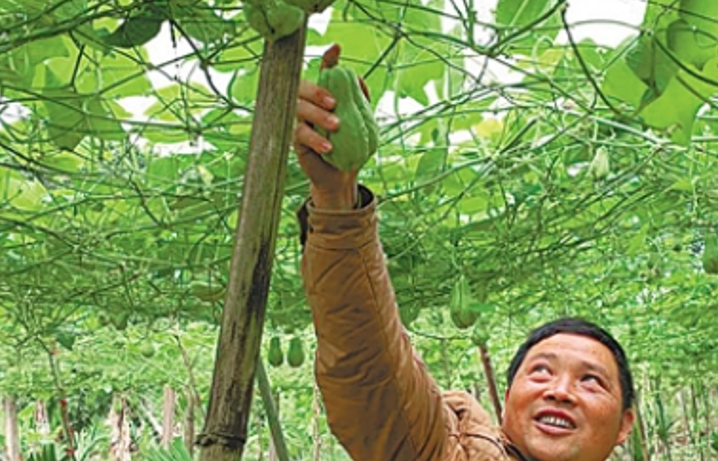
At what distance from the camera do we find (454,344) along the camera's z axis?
28.7 ft

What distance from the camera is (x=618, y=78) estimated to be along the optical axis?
2.91 metres

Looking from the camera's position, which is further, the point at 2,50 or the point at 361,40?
the point at 361,40

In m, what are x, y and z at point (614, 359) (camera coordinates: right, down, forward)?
(0.56, 0.28, 2.29)

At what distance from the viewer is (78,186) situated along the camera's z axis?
3.67 metres

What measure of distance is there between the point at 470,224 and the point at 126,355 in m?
6.62

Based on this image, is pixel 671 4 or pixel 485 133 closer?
pixel 671 4

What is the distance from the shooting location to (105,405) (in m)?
25.8

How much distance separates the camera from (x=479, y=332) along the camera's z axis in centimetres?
518

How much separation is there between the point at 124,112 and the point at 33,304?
180 cm

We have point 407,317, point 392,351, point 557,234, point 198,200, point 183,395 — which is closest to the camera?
point 392,351

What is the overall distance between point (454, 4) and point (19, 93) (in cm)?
127

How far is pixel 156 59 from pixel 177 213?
0.98m

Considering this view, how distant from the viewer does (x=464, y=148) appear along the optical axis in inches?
150

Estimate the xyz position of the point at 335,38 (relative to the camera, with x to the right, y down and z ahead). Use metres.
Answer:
(-0.06, -0.52, 2.89)

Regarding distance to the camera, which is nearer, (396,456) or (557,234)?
(396,456)

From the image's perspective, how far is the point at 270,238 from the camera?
929mm

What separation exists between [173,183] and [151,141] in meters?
0.16

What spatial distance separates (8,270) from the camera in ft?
14.5

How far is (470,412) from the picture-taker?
210 centimetres

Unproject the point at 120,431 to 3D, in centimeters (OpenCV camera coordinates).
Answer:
(-460, 392, 2133)

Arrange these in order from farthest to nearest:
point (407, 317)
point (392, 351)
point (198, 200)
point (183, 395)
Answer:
point (183, 395) > point (407, 317) > point (198, 200) > point (392, 351)

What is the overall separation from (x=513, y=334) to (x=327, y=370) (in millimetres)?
6780
